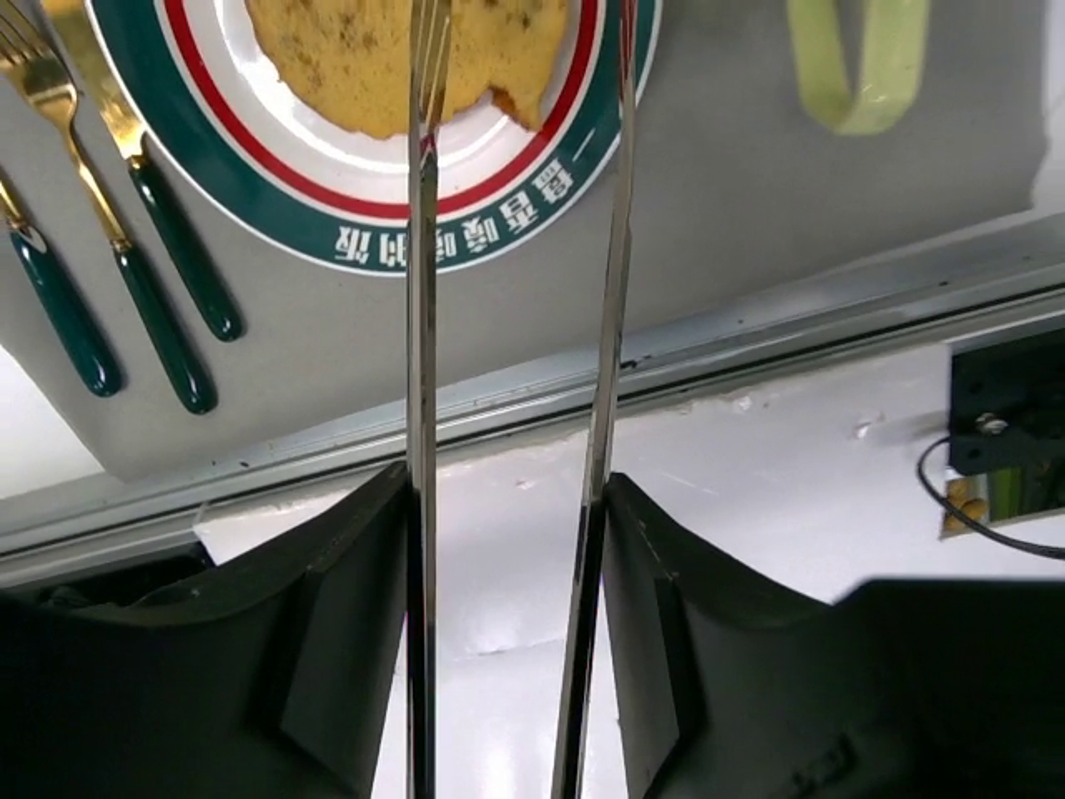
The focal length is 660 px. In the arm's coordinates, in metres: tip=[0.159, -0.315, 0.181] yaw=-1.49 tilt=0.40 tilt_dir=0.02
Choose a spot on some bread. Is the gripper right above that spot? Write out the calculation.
Bread: pixel (338, 50)
Going straight down, the gripper lands at: (512, 277)
Gap right in the picture ≈ -0.061 m
Gap up in the picture ≈ 0.089 m
Picture right, in the arm's axes = (cos(yaw), sin(yaw)) = (cos(-1.49), sin(-1.49)) = (0.081, -0.997)
Picture up, in the arm's axes = (-sin(yaw), cos(yaw)) = (0.997, 0.081)
Move = gap right · picture right + gap up · picture up = -0.061 · (0.081, -0.997) + 0.089 · (0.997, 0.081) = (0.084, 0.068) m
Target = tip + move = (0.159, -0.315) + (0.084, 0.068) = (0.243, -0.247) m
Length of the move = √(0.084² + 0.068²) = 0.108 m
Lined up (within 0.02 m)? 0.108 ≥ 0.02, so no
